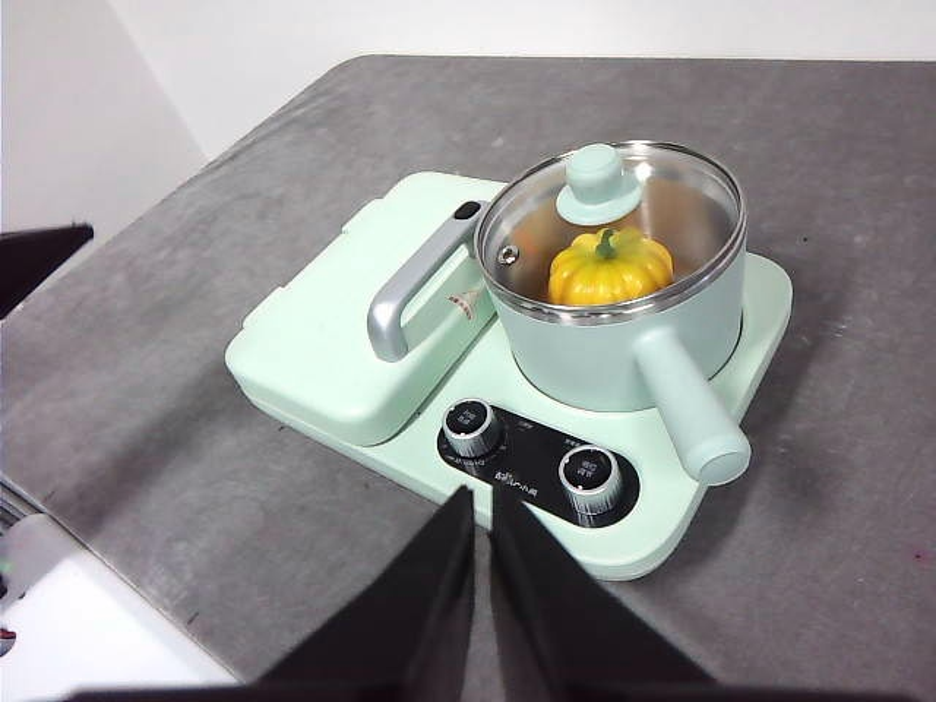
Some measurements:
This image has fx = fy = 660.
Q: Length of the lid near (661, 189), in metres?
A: 0.155
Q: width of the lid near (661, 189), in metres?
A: 0.101
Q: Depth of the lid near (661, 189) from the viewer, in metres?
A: 0.420
